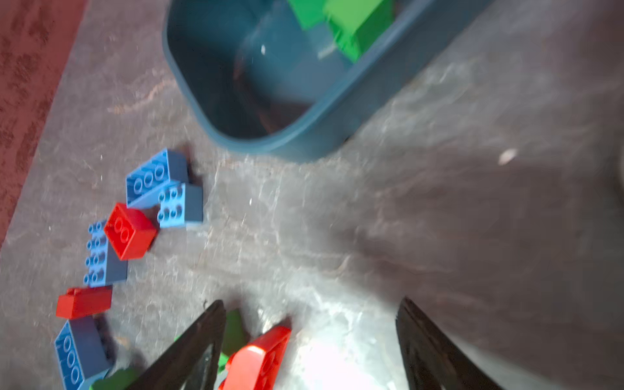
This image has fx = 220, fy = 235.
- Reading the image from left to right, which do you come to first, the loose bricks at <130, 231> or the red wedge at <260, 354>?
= the loose bricks
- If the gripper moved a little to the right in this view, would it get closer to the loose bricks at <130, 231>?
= no
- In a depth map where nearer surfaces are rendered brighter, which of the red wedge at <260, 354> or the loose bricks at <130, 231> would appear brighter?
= the red wedge
